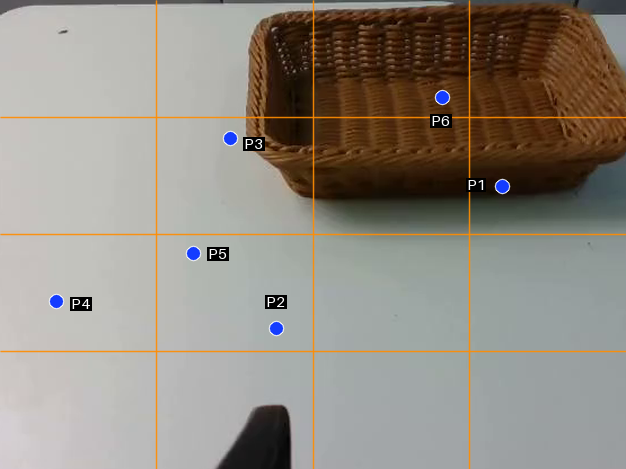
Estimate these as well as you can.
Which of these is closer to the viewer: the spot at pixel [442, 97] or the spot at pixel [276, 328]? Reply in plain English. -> When the spot at pixel [442, 97] and the spot at pixel [276, 328] are compared by distance to the camera, the closer is the spot at pixel [276, 328].
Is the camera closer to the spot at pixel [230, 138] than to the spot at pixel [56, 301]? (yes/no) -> no
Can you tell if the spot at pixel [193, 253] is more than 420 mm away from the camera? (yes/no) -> yes
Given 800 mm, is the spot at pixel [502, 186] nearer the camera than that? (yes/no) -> yes
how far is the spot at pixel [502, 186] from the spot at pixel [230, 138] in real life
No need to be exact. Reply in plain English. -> distance from the spot at pixel [230, 138] to the spot at pixel [502, 186] is roughly 237 mm
